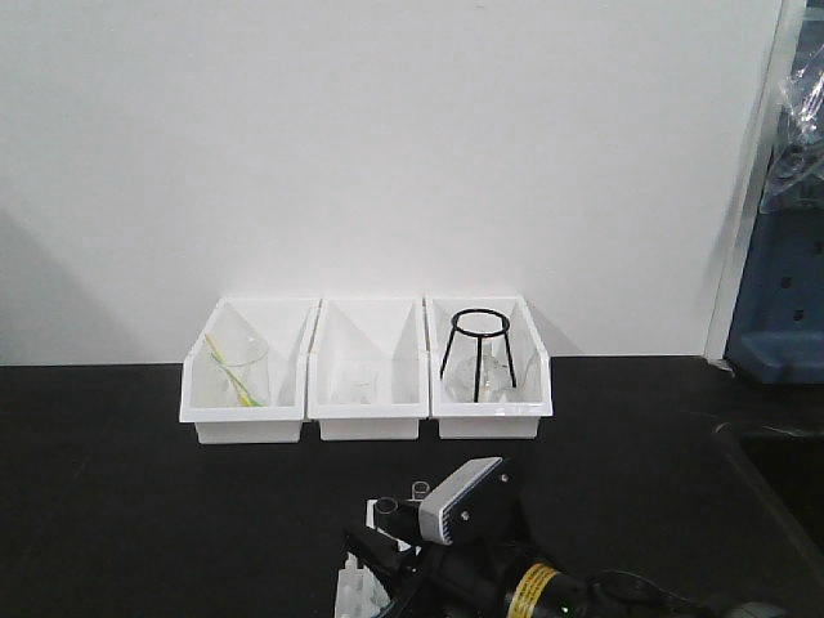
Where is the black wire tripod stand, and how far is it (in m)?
(455, 321), 0.988 m
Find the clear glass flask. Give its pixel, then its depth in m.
(495, 381), 0.917 m
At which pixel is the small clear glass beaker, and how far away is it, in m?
(359, 393), 0.922 m
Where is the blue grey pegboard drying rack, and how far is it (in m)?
(777, 335), 0.993 m
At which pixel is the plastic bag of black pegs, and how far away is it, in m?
(793, 175), 0.835 m
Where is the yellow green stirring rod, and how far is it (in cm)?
(247, 399), 89.9 cm
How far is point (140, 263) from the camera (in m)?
0.96
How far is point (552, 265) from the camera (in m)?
0.97
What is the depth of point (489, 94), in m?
0.87
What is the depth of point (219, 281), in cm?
96.7
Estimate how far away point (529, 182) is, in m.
0.92
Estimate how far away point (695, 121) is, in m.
0.90
